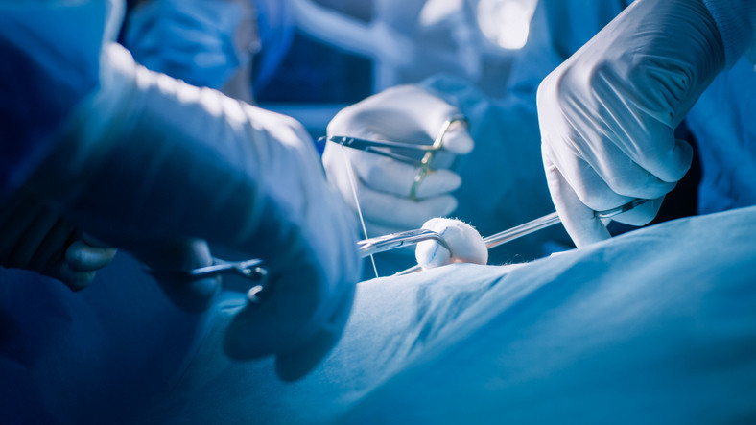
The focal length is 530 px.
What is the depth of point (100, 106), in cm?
17.9
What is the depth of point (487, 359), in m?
0.23
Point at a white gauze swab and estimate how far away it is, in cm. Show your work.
Pixel: (455, 241)
Edges: (415, 247), (484, 243)
Size in pixels = sqrt((484 - 415)^2 + (247 - 243)^2) = 69 px
Physical size ≈ 4.8 cm
Depth = focal length * physical size / size in pixels = 530 * 4.8 / 69 = 36.9 cm
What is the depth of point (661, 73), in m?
0.30
